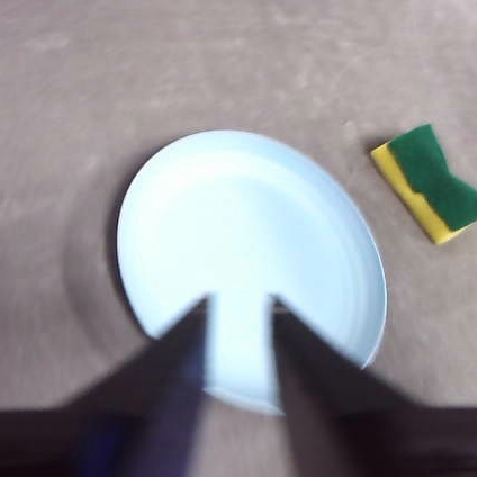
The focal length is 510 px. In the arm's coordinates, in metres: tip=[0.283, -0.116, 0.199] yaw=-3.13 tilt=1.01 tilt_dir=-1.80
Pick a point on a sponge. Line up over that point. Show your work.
Sponge: pixel (446, 206)
Spot straight below the gripper: (114, 443)
Error right in the picture ≈ 0.253 m
Error up in the picture ≈ 0.201 m
Picture right, in the arm's axes = (cos(yaw), sin(yaw)) = (cos(-3.13), sin(-3.13)) = (-1.000, -0.012)
Picture up, in the arm's axes = (-sin(yaw), cos(yaw)) = (0.012, -1.000)
Move = error right * picture right + error up * picture up = 0.253 * (-1.000, -0.012) + 0.201 * (0.012, -1.000) = (-0.251, -0.204) m
Target = tip + move = (0.283, -0.116) + (-0.251, -0.204) = (0.032, -0.320) m
Length of the move = sqrt((-0.251)^2 + (-0.204)^2) = 0.323 m
Already lined up (within 0.02 m)? 0.323 >= 0.02, so no
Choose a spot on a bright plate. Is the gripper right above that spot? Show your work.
Bright plate: pixel (233, 217)
Spot straight below the gripper: (114, 443)
Error right in the picture ≈ 0.065 m
Error up in the picture ≈ 0.157 m
Picture right, in the arm's axes = (cos(yaw), sin(yaw)) = (cos(-3.13), sin(-3.13)) = (-1.000, -0.012)
Picture up, in the arm's axes = (-sin(yaw), cos(yaw)) = (0.012, -1.000)
Move = error right * picture right + error up * picture up = 0.065 * (-1.000, -0.012) + 0.157 * (0.012, -1.000) = (-0.063, -0.158) m
Target = tip + move = (0.283, -0.116) + (-0.063, -0.158) = (0.220, -0.274) m
Length of the move = sqrt((-0.063)^2 + (-0.158)^2) = 0.170 m
Lined up (within 0.02 m)? 0.170 >= 0.02, so no
